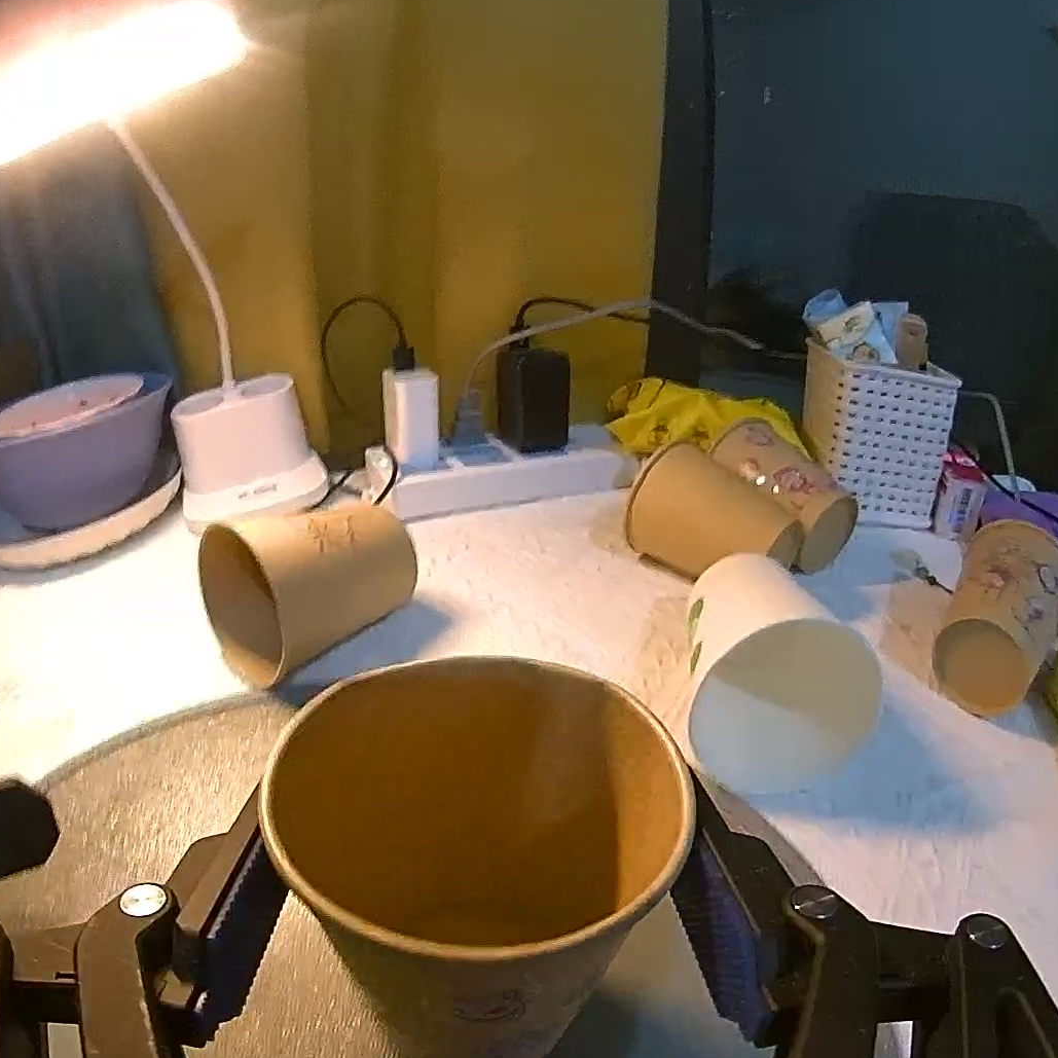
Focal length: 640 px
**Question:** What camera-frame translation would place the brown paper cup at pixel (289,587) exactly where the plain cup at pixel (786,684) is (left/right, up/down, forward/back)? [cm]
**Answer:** 18.1cm right, 3.5cm down, 2.0cm back.

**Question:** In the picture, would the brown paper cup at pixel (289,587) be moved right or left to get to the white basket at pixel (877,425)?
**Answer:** Right.

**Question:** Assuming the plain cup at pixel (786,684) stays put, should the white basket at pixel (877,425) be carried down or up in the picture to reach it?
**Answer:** Down.

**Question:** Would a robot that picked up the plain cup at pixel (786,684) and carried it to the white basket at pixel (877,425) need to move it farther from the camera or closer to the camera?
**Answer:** Farther.

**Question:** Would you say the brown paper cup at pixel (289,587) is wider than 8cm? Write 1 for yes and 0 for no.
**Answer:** 0

